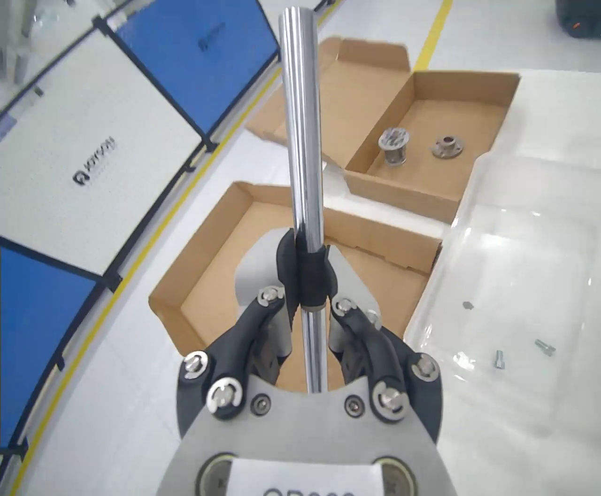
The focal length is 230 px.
What depth would a depth sensor at the camera report for the spot at pixel 155,193, in m? 1.600 metres.
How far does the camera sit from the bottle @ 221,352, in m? Not found.
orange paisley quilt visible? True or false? False.
Looking at this photo, what's the depth of the polished steel rod @ 304,141, in m? 0.103 metres.
Which has the larger distance to the camera, the spot at pixel 477,60 or the spot at pixel 216,88? The spot at pixel 216,88.
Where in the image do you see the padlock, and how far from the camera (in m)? Not in view.
